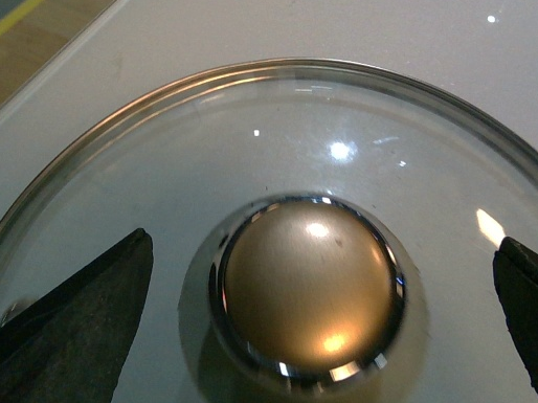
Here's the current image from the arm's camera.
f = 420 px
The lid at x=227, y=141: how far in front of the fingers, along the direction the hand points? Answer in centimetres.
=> ~10.4 cm.
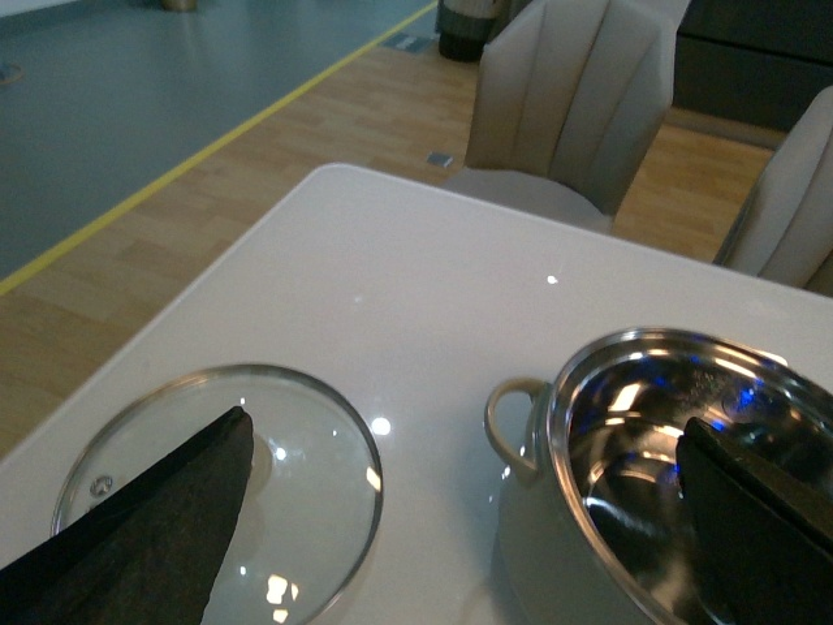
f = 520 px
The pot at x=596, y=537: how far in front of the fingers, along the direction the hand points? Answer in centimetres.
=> ~9.9 cm.
